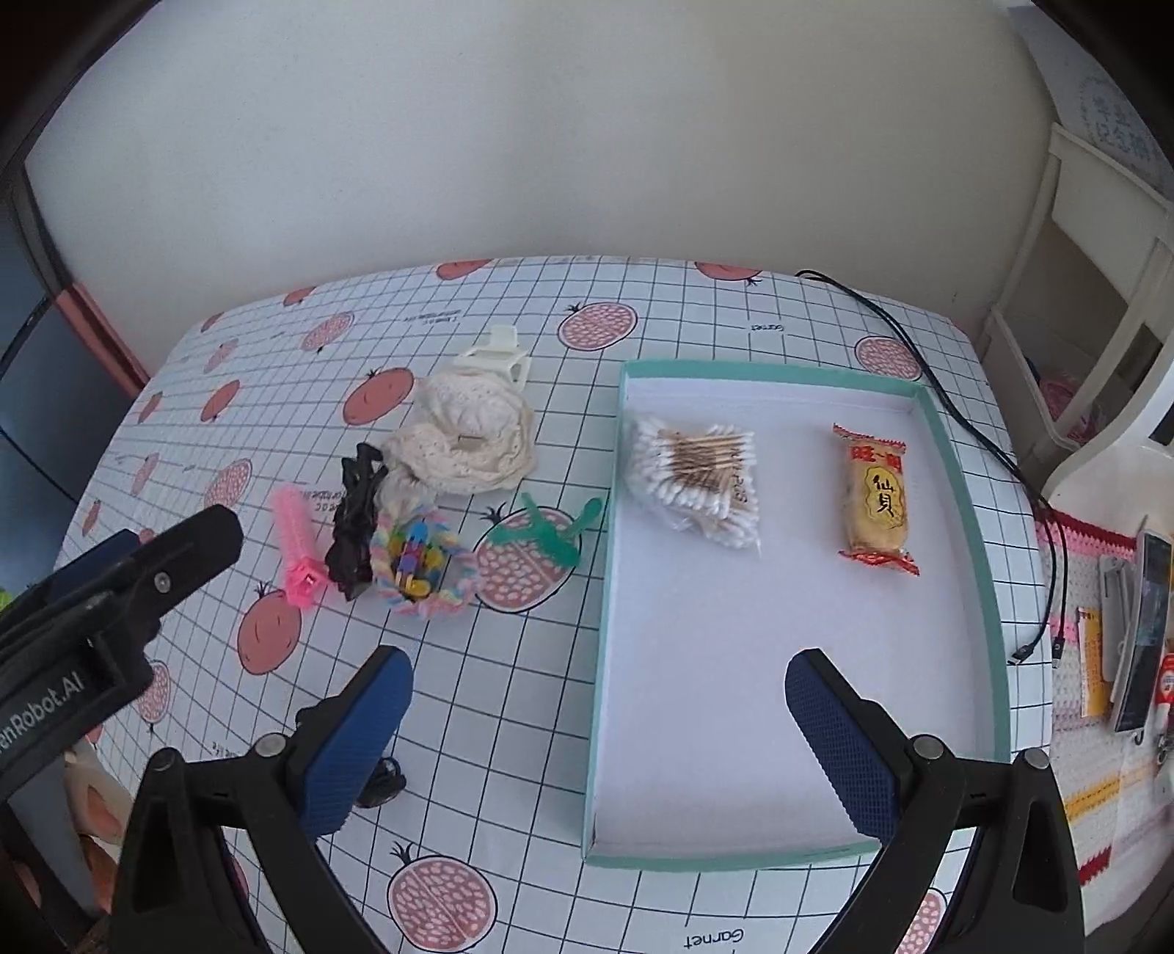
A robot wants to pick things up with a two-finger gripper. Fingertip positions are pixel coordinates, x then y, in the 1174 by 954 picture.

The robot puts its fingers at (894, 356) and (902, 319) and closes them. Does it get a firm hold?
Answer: Yes

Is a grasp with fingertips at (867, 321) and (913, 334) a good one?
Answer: Yes

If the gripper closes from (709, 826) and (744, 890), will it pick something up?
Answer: Yes

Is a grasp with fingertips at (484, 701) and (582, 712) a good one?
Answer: No

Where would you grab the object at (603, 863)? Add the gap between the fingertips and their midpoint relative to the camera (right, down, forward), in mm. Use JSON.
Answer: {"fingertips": [[666, 893], [676, 822]], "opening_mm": 39, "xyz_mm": [38, 162, 165]}

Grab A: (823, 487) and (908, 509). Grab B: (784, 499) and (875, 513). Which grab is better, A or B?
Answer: A

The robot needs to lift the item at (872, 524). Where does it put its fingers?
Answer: [[825, 490], [908, 508]]

